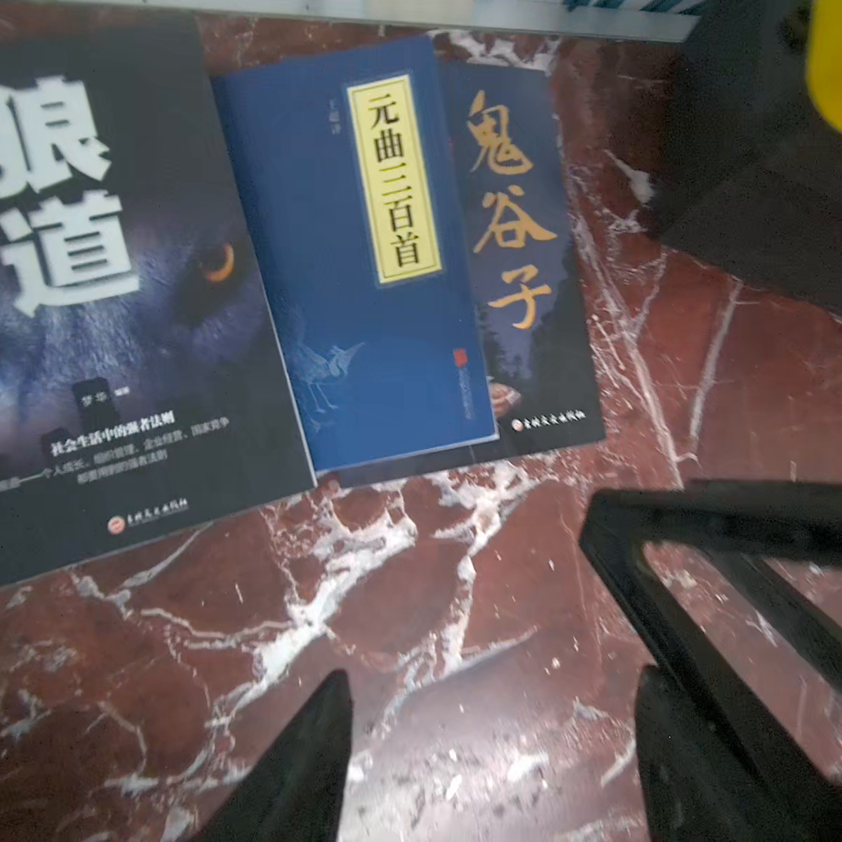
What's the end-to-end length of the yellow title strip, in centimetres?
9
What's the yellow title strip's width, in centimetres?
3
What's the range from the camera to the dark wolf-cover book, in centimetres?
20
